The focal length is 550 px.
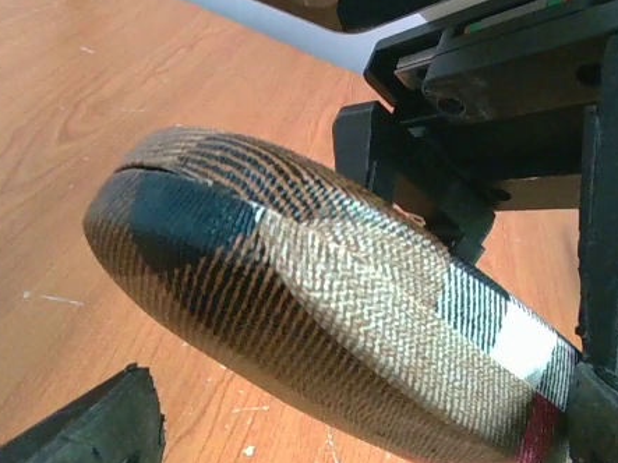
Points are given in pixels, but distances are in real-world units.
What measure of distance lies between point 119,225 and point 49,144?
41.5cm

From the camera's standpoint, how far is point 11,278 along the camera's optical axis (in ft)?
1.13

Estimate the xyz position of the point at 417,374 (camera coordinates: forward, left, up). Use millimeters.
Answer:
(73, -15, -19)

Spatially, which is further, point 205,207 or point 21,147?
point 21,147

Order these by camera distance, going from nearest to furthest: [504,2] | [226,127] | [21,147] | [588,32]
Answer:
[588,32], [504,2], [21,147], [226,127]

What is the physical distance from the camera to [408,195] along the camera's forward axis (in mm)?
164

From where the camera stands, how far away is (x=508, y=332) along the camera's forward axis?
8.3 cm

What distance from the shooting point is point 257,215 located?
6.4cm

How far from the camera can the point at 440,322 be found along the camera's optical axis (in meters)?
0.07

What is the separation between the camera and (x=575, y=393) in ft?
0.31

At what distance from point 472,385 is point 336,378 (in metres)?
0.02

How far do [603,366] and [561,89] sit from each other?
63 millimetres

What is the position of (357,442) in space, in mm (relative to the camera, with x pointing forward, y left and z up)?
(334, -30, -127)

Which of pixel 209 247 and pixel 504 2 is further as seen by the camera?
pixel 504 2

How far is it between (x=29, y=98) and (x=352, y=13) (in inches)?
16.93

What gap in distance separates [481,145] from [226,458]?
230 millimetres

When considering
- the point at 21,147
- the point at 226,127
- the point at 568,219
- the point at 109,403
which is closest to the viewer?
the point at 109,403

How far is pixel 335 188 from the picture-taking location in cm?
6.9

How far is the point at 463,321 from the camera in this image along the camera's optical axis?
7.7 cm

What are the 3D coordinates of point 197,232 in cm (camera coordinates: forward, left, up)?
(6.4, 1.3, 0.0)

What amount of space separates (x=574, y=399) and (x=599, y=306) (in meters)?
0.02

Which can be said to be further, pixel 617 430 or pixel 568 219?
pixel 568 219

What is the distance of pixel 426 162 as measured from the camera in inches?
6.42
